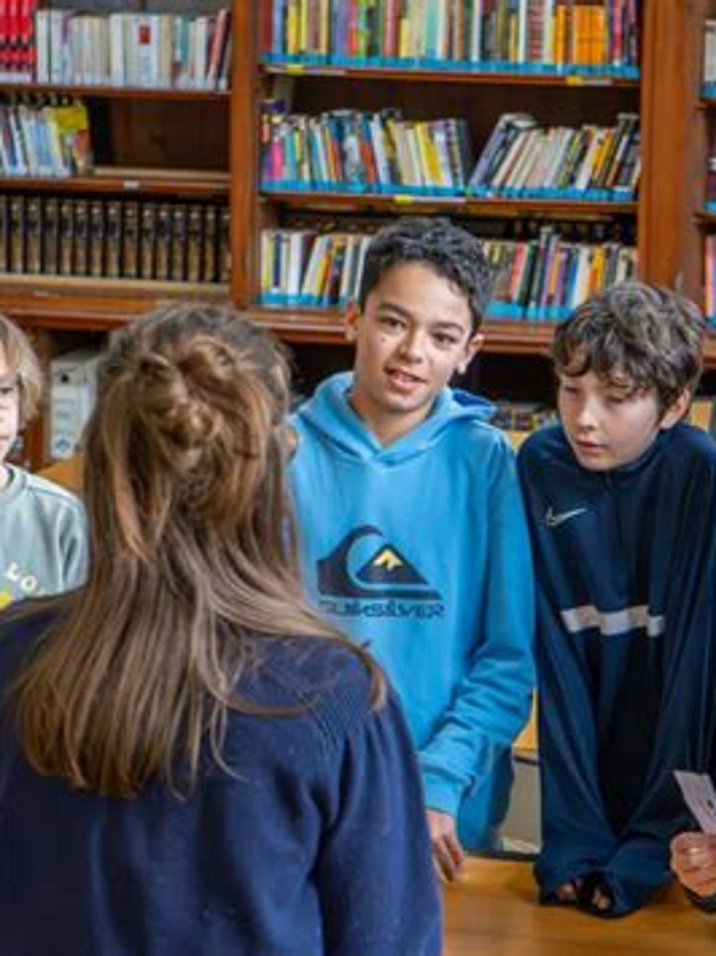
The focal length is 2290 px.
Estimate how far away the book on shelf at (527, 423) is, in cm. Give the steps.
Opposite edges: (494, 419), (556, 419)
Physical size ~ 16.4 cm
Size in the image = 556 - 494 = 62 px
Distance from the camera = focal length * physical size / size in the image = 2290 * 16.4 / 62 = 605.7 cm
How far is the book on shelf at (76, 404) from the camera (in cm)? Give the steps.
Opposite edges: (75, 350), (65, 458)
Physical size ~ 29.0 cm
Size in the image = sqrt((75 - 65)**2 + (458 - 350)**2) = 108 px
Distance from the camera = focal length * physical size / size in the image = 2290 * 29.0 / 108 = 614.9 cm
